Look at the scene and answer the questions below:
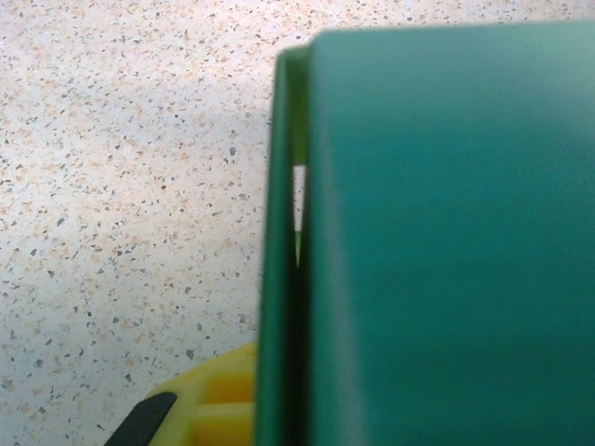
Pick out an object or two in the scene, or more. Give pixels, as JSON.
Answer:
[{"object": "green wall", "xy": [437, 242]}]

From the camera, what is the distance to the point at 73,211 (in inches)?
7.31

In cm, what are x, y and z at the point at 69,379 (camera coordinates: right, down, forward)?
(-10.0, 6.9, 15.6)

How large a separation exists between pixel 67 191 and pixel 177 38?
11.7cm

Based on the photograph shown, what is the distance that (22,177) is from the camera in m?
0.19

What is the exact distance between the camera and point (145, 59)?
0.22m

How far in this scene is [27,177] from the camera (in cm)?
19.3

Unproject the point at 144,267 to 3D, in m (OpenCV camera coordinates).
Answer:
(-0.074, 0.022, 0.175)

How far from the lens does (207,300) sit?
6.65 inches

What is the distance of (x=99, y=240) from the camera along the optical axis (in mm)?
180

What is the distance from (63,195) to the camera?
0.620 ft

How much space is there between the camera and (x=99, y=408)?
0.15 meters

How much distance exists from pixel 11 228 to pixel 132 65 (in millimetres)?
116

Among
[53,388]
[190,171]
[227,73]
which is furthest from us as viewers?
[227,73]

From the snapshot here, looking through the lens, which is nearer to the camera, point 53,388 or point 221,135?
point 53,388

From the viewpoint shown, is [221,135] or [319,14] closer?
[221,135]

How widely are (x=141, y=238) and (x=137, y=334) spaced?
4.6 cm

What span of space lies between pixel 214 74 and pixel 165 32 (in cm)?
4.9
